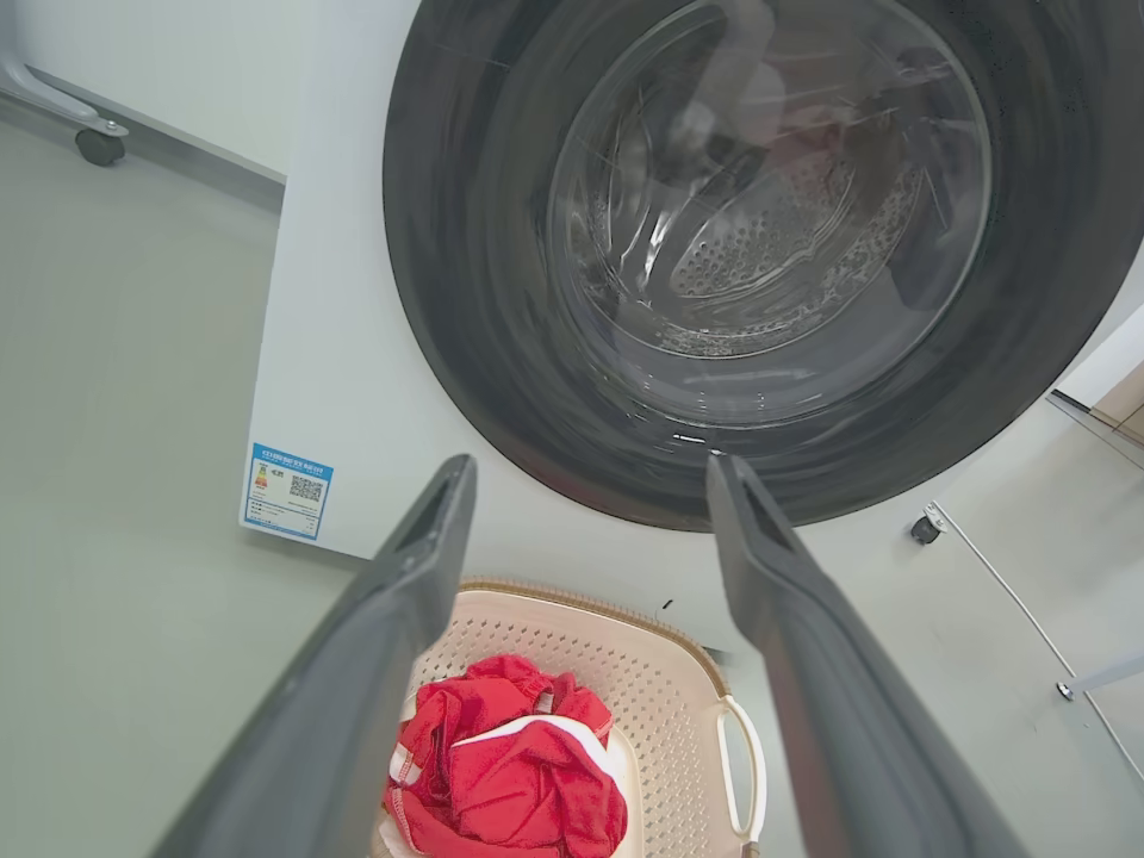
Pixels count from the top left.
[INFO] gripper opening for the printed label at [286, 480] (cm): 7.0
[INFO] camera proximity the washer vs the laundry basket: washer
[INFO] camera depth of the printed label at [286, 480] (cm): 53.1
